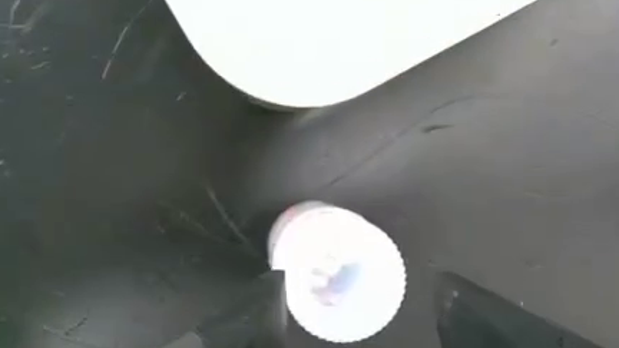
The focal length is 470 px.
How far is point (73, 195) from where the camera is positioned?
0.168m

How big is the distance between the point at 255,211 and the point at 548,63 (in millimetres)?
133

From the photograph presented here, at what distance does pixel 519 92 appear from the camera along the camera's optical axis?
0.190m

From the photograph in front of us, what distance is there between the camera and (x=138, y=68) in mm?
170

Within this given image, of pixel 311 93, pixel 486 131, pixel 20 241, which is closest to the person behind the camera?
pixel 311 93

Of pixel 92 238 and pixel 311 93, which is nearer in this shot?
pixel 311 93

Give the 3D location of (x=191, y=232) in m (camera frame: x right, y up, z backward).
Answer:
(-0.044, -0.022, -0.173)

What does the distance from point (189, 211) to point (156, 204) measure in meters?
0.012

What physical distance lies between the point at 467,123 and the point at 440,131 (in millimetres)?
12

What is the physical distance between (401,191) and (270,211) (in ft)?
0.173

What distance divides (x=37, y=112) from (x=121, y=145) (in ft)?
0.098

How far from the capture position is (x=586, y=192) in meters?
0.195

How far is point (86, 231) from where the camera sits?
168 millimetres

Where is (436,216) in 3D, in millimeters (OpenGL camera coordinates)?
(51, -18, -186)

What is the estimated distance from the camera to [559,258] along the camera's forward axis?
0.636 ft

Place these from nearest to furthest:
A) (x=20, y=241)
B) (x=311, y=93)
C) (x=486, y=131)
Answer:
(x=311, y=93) < (x=20, y=241) < (x=486, y=131)

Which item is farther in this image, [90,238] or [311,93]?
[90,238]

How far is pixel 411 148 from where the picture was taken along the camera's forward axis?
184mm

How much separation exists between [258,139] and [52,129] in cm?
7.2

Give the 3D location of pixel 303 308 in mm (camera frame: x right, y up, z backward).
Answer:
(-2, -34, -114)

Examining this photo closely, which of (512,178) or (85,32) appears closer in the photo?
(85,32)

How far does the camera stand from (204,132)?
0.173 meters

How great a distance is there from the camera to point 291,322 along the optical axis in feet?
0.586
